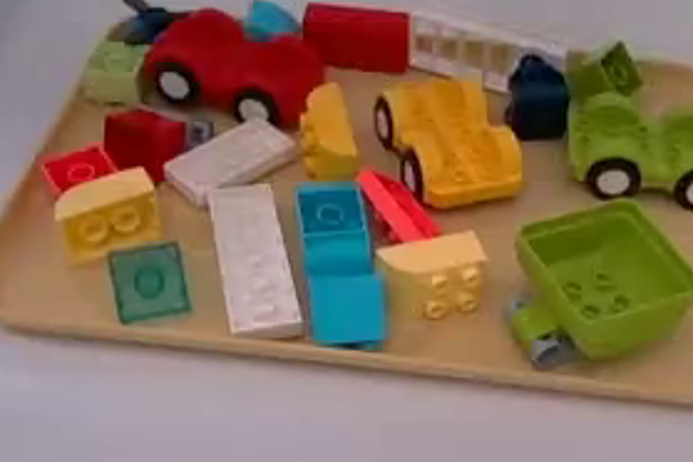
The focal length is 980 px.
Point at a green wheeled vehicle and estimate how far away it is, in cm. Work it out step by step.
Pixel: (614, 291)
Opposite edges: (508, 308), (683, 260)
Apparent size = sqrt((683 - 508)^2 + (308 - 260)^2) = 181 px
Physical size ≈ 8.1 cm
Distance = focal length * physical size / apparent size = 980 * 8.1 / 181 = 43.9 cm
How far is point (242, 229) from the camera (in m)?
0.47
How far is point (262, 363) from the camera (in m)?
0.44
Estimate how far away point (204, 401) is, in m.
0.42
